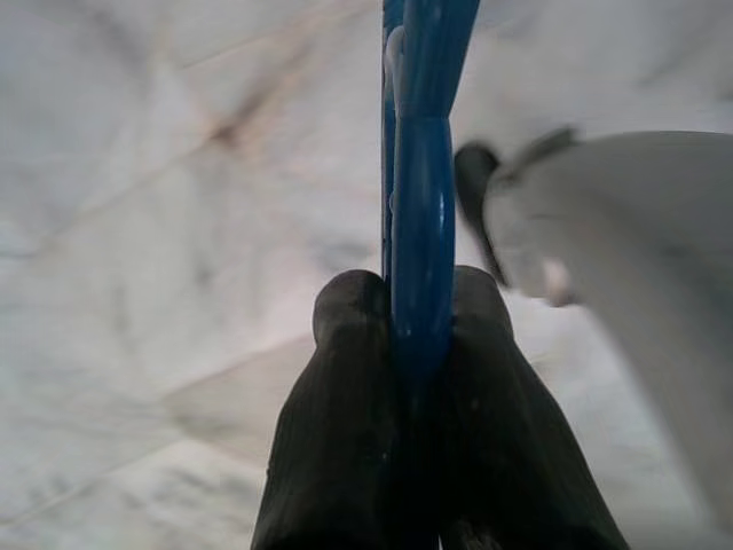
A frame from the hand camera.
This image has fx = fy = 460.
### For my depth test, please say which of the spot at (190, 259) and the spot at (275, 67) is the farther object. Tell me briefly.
The spot at (190, 259), it's more distant.

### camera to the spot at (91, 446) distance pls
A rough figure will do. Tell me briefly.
88 centimetres from the camera.

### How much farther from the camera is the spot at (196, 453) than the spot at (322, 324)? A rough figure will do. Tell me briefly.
78 centimetres, approximately.

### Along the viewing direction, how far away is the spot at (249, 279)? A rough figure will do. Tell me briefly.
Roughly 69 centimetres from the viewpoint.

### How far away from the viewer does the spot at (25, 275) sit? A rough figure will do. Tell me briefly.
The depth is 82 centimetres.

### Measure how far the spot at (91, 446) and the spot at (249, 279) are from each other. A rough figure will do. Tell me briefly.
My estimate is 52 centimetres.

